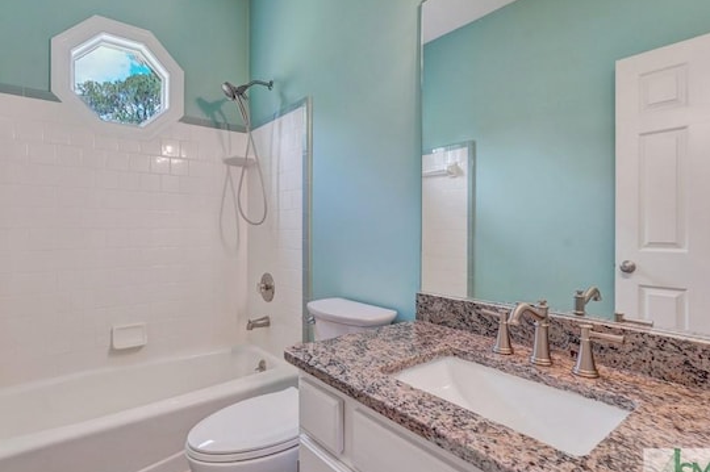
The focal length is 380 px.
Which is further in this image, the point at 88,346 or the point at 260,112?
the point at 260,112

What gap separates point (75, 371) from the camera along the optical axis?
6.72 feet

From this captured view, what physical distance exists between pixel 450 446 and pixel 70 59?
2.51m

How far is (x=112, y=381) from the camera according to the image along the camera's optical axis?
212cm

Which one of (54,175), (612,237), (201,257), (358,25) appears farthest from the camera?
(201,257)

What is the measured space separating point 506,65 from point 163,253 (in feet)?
6.90

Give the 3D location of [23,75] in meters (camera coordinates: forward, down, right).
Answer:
(1.87, -0.81, -1.66)

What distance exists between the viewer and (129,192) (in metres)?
2.18

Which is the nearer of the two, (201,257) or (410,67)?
(410,67)

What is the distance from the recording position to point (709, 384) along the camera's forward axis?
2.49 ft

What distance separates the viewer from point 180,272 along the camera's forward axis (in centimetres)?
237

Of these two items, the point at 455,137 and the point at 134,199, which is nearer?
the point at 455,137

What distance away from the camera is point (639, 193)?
876 millimetres

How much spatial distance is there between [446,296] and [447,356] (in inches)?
11.1

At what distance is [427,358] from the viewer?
39.8 inches

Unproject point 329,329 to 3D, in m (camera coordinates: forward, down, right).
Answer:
(1.61, 0.40, -0.11)

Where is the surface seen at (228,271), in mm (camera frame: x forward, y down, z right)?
(2563, 237, -861)

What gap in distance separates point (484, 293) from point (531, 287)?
15cm

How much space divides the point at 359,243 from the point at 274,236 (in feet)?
2.70

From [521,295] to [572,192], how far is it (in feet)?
1.06

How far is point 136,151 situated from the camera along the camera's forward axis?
7.20ft

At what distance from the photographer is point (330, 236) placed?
1869 mm

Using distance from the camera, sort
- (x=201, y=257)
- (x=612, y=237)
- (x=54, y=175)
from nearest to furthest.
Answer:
1. (x=612, y=237)
2. (x=54, y=175)
3. (x=201, y=257)
